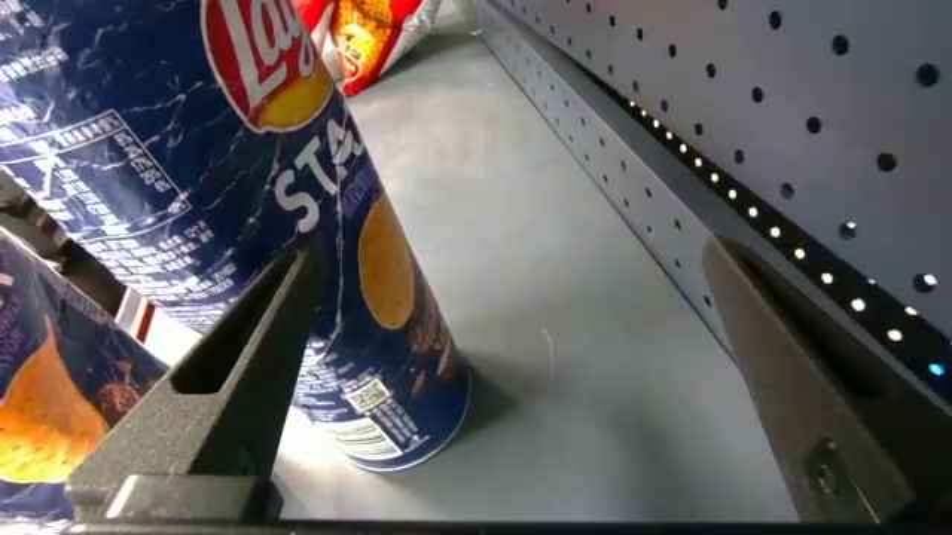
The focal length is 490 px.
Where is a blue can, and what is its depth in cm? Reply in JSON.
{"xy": [183, 147], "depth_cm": 9.4}
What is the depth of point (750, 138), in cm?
18.2
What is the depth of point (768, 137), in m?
0.17
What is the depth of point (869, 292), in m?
0.15
